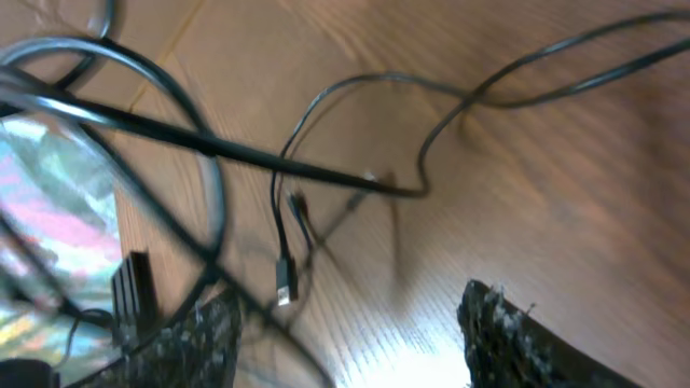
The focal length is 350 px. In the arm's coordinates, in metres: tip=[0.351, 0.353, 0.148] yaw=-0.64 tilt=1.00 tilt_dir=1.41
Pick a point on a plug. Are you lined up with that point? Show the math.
Plug: at (286, 267)
Where the gripper would land, going straight down: (491, 334)
Error right in the image ≈ -0.171 m
Error up in the image ≈ 0.059 m
Image right, in the arm's axes = (cos(yaw), sin(yaw)) = (cos(-0.64), sin(-0.64)) = (0.802, -0.597)
Image up, in the arm's axes = (-sin(yaw), cos(yaw)) = (0.597, 0.802)
Move = error right × image right + error up × image up = -0.171 × (0.802, -0.597) + 0.059 × (0.597, 0.802) = (-0.102, 0.149) m
Target = tip + move = (0.351, 0.353) + (-0.102, 0.149) = (0.249, 0.502) m
Distance to move = √((-0.102)² + 0.149²) = 0.181 m
Lined up (within 0.02 m)? 0.181 ≥ 0.02, so no
